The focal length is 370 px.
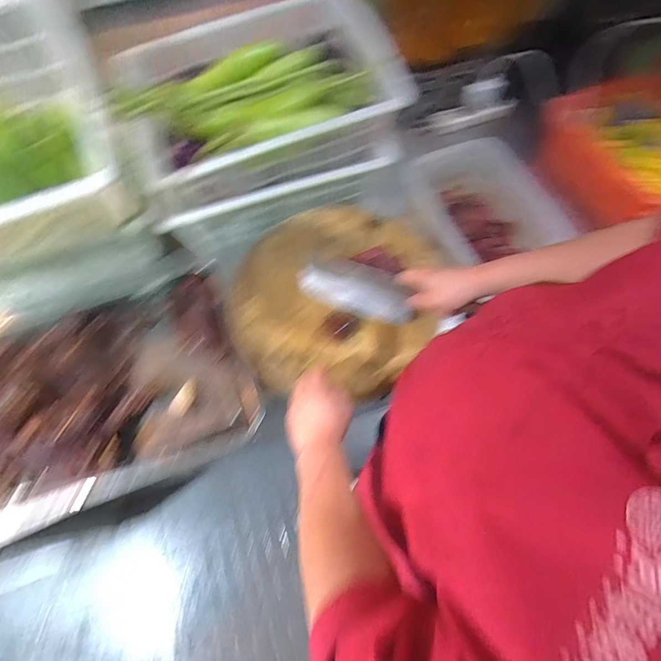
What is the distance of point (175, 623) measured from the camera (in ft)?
4.24

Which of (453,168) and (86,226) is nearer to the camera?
(86,226)

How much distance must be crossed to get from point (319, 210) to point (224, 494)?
1.18 meters

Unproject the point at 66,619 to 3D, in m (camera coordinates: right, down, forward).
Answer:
(-0.935, 1.023, 1.304)

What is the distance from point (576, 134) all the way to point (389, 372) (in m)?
0.78

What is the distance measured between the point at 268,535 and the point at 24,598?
0.87 meters

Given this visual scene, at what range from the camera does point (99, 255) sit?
776 mm

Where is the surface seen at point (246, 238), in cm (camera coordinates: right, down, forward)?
(-20.2, -22.0, 87.9)

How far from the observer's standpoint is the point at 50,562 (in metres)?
1.28

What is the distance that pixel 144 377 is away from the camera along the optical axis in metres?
0.73

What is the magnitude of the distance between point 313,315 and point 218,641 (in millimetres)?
1316

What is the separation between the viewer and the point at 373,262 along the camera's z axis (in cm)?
72.8

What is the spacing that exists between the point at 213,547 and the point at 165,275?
107.7cm

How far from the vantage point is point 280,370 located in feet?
2.22

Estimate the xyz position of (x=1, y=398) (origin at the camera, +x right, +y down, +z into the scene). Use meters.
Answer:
(-0.622, 0.128, 0.697)

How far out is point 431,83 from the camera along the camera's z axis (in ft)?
3.56

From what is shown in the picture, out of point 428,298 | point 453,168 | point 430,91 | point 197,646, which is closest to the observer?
point 428,298

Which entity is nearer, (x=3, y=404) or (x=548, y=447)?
(x=548, y=447)

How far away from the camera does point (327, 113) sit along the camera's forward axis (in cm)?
73.1

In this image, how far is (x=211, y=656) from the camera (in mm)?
1268

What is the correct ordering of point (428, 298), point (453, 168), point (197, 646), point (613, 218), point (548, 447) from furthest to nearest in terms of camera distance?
point (197, 646) > point (613, 218) > point (453, 168) > point (428, 298) > point (548, 447)

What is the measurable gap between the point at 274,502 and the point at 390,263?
44.77 inches

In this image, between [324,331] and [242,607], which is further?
[242,607]
